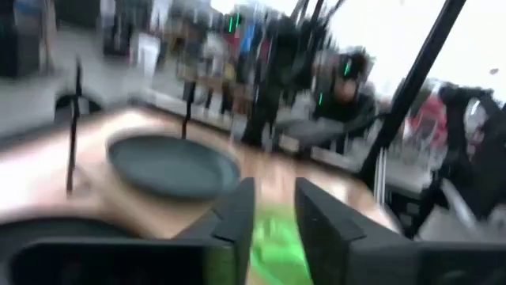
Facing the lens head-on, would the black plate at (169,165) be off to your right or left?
right

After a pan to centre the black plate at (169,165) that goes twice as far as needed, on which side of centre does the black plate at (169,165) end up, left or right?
right

